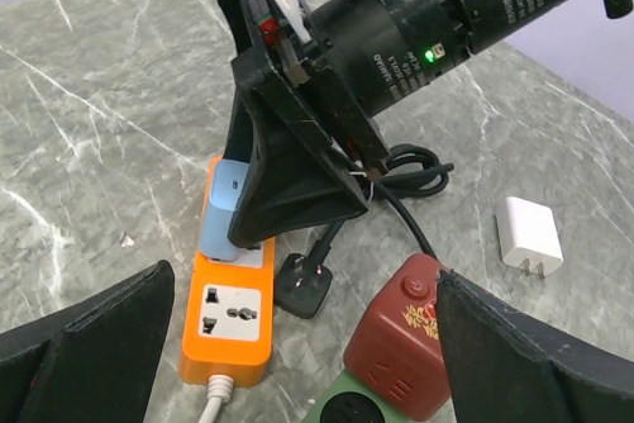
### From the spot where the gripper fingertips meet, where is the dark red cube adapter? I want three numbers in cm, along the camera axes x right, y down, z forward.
4.0, 4.7, 9.1

